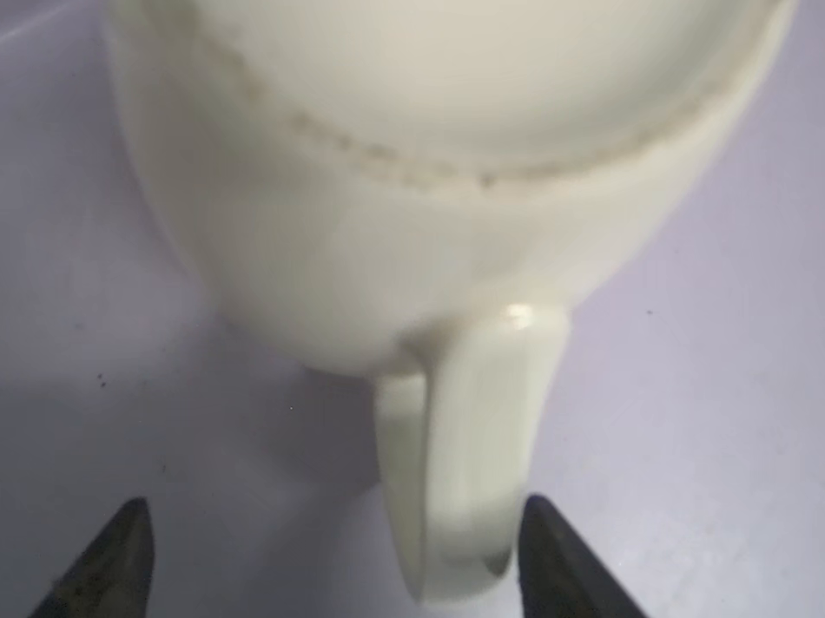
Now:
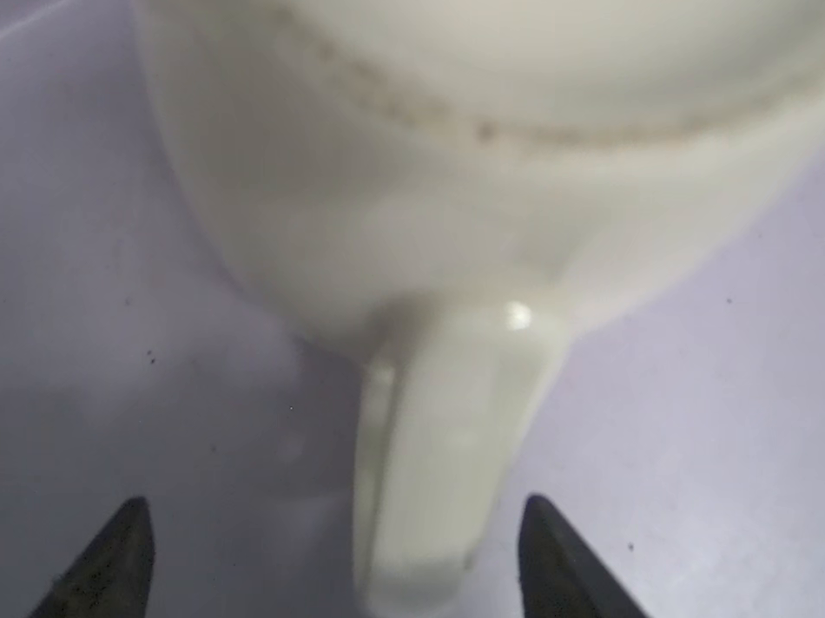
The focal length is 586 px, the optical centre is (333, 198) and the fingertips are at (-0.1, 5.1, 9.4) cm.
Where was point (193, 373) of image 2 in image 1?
[156, 387]
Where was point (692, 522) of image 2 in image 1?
[618, 519]
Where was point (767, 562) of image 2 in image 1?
[685, 555]
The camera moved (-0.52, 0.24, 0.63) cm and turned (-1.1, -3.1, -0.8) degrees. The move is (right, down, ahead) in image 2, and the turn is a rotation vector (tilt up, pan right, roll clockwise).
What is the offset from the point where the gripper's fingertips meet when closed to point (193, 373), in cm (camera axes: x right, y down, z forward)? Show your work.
Same point in image 1: (156, 387)
Lens distortion: small
With the camera's turn undone = (156, 387) rotated by (1.1, 3.1, 0.8) degrees = (189, 370)
Shift in x = 189 - 193 = -4 px, too small to triangulate
Depth by eye ≈ 12.8 cm
Right of the camera ≈ -3.1 cm
Down from the camera ≈ 3.6 cm
Offset = (right, down, depth) - fingertips = (-3.1, 3.6, 12.8) - (-0.1, 5.1, 9.4) = (-3.0, -1.5, 3.4) cm
Between the fingers? no
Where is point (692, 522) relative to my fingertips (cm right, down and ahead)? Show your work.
Same point in image 1: (618, 519)
Lens distortion: small
With the camera's turn undone = (618, 519) rotated by (1.1, 3.1, 0.8) degrees = (650, 517)
Shift in x = 650 - 692 = -42 px
Pixels from centre = 650 - 333 = 317 px
Depth = (focal length × move right - pixels from centre × move ahead) / shift = (586 × (-0.52) - 317 × 0.63) / (-42) = (-304.72 - 199.71) / (-42) = -504.43 / (-42) = 12.0 cm
Right of the camera ≈ 7.4 cm
Down from the camera ≈ 6.2 cm
Offset = (right, down, depth) - fingertips = (7.4, 6.2, 12.0) - (-0.1, 5.1, 9.4) = (7.5, 1.1, 2.6) cm
Between the fingers? no
